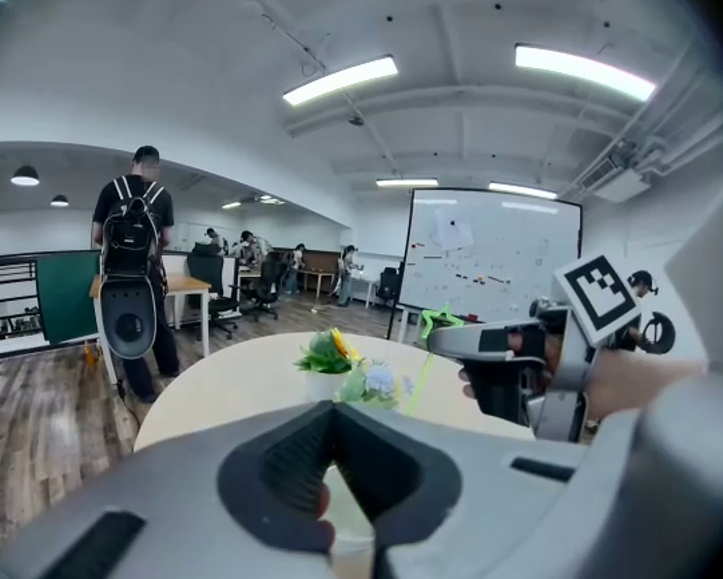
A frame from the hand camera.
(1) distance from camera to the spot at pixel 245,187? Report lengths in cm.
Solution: 256.0 cm
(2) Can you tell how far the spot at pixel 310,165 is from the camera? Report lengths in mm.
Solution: 3512 mm
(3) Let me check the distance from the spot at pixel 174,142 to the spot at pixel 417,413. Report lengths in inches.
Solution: 123.8 in
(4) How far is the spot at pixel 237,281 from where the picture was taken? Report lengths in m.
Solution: 2.545 m
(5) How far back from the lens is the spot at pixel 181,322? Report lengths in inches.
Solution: 73.7 in
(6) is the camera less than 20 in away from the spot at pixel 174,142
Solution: no
